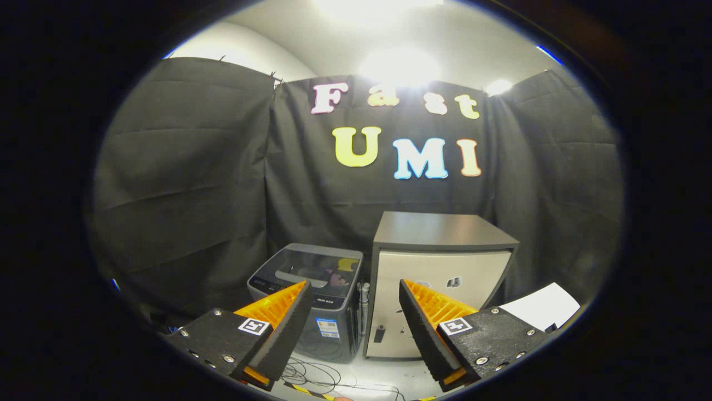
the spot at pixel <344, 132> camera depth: 116.6 centimetres
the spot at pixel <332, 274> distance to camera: 60.5 centimetres
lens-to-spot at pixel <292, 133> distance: 109.7 centimetres
